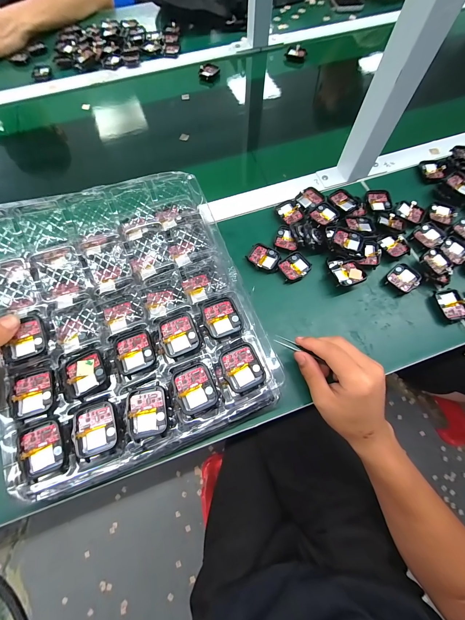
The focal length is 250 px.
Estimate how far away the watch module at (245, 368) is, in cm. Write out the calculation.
Edge pixels: (231, 349), (251, 389)
Real size ≈ 4.4 cm
Size in pixels = sqrt((251 - 231)^2 + (389 - 349)^2) = 45 px
Distance = focal length * real size / size in pixels = 250 * 4.4 / 45 = 24.4 cm
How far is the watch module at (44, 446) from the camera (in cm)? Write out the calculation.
Edge pixels: (44, 422), (44, 476)
Real size ≈ 4.8 cm
Size in pixels = 476 - 422 = 54 px
Distance = focal length * real size / size in pixels = 250 * 4.8 / 54 = 22.2 cm
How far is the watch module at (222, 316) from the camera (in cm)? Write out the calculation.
Edge pixels: (215, 302), (227, 336)
Real size ≈ 3.8 cm
Size in pixels = sqrt((227 - 215)^2 + (336 - 302)^2) = 36 px
Distance = focal length * real size / size in pixels = 250 * 3.8 / 36 = 26.4 cm
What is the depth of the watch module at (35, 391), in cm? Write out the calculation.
Edge pixels: (31, 373), (31, 417)
Real size ≈ 4.2 cm
Size in pixels = 417 - 373 = 44 px
Distance = focal length * real size / size in pixels = 250 * 4.2 / 44 = 23.9 cm
